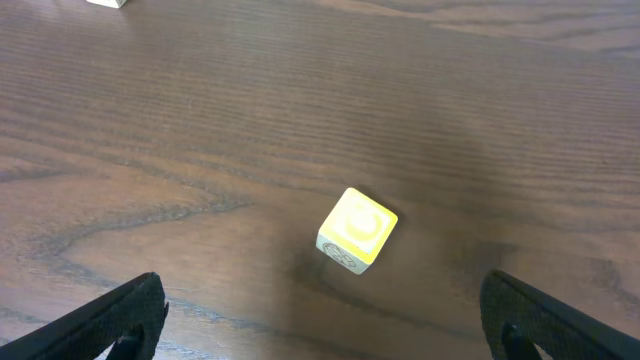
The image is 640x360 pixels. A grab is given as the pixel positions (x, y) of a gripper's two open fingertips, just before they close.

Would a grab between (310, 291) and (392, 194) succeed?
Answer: Yes

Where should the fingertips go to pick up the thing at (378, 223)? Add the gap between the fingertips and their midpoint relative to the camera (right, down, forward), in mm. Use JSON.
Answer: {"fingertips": [[312, 211], [392, 263]], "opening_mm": 52, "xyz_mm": [19, 32, 180]}

